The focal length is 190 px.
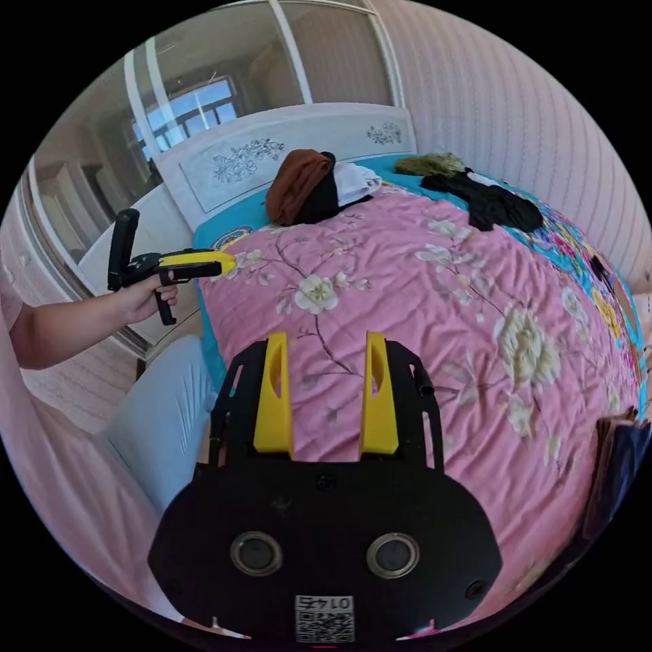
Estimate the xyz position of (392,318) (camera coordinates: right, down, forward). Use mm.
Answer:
(90, -20, 260)

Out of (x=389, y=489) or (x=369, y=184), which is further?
(x=369, y=184)

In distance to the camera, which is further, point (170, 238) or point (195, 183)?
point (170, 238)

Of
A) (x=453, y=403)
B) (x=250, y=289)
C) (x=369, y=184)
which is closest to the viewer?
(x=453, y=403)

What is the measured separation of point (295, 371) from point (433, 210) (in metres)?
0.524

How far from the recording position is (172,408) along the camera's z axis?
23.7cm

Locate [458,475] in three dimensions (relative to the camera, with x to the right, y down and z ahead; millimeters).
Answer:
(135, 148, 137)

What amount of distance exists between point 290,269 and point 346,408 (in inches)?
10.68

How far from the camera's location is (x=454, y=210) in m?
0.401

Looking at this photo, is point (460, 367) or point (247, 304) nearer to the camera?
point (460, 367)

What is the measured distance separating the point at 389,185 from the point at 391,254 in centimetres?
48.8

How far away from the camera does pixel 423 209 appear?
1.359 ft

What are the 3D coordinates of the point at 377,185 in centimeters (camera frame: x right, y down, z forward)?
(14.9, -44.7, 47.0)

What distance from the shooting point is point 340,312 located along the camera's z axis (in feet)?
0.904

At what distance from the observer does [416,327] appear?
24.7 cm

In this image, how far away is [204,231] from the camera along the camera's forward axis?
1.998ft

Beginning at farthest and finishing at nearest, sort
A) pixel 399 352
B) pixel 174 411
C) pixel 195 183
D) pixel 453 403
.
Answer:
1. pixel 195 183
2. pixel 174 411
3. pixel 453 403
4. pixel 399 352

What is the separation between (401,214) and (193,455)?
68.0 cm

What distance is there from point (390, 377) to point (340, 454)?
13.7cm

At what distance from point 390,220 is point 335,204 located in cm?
14.6

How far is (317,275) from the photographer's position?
12.95 inches

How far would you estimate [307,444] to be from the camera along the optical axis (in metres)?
0.183

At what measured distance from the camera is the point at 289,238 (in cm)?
42.3
